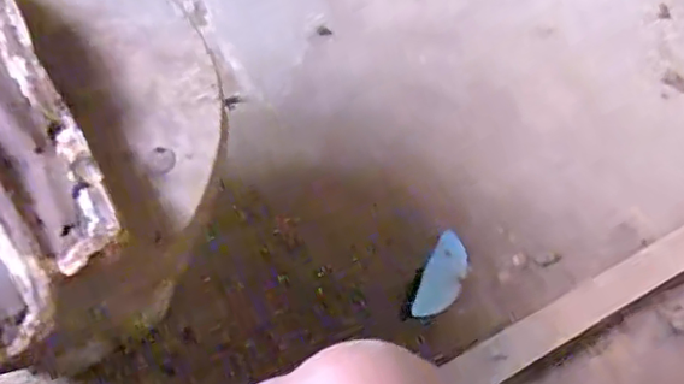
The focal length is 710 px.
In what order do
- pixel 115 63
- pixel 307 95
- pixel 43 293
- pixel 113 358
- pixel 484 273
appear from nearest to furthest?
pixel 43 293 → pixel 115 63 → pixel 113 358 → pixel 484 273 → pixel 307 95

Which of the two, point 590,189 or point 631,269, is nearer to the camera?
point 631,269

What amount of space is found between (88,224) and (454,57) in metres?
0.666

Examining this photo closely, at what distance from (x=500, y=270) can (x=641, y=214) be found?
200 millimetres

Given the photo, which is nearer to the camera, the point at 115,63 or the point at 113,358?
the point at 115,63

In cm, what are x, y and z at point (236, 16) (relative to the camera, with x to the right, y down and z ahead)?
(-15.0, -25.0, 102.1)

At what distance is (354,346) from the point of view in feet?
1.139

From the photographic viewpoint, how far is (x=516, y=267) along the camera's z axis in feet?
2.829

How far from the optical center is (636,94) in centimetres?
99.3

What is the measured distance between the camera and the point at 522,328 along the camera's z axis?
0.778m

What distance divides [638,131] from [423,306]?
1.313 feet

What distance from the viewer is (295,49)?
3.273 feet

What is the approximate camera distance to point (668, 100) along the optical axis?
98.0 centimetres

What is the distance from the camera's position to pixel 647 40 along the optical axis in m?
1.038

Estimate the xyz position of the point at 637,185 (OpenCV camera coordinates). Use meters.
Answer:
(0.385, -0.008, 0.918)

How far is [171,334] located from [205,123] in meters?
0.293

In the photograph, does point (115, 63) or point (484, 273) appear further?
point (484, 273)

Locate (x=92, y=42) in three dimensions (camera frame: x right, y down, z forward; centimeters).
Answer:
(-22.2, -13.3, 63.9)

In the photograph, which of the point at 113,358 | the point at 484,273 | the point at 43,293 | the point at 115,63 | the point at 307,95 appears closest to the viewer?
the point at 43,293

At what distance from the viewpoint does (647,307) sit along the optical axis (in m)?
0.831

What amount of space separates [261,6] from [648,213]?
0.597m

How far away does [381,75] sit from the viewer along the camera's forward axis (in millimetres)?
994

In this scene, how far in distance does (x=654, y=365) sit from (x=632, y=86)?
403 mm
